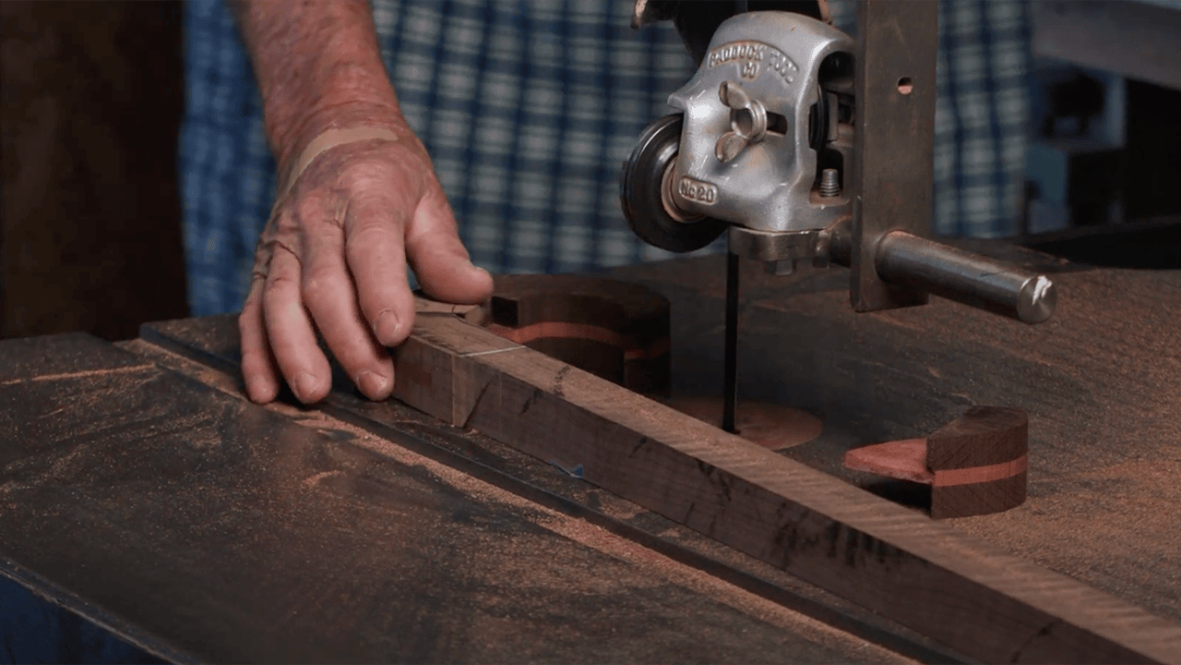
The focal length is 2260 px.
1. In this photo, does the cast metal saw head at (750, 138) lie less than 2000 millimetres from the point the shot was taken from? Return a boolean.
true
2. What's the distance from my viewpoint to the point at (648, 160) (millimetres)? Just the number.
1129
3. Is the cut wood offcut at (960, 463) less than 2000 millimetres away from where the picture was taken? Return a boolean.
true
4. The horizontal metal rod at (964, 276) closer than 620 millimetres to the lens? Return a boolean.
false
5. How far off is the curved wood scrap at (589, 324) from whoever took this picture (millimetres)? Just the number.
1273
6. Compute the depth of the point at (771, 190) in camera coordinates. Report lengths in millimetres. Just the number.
1074
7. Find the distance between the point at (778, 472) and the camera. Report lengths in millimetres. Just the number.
1039
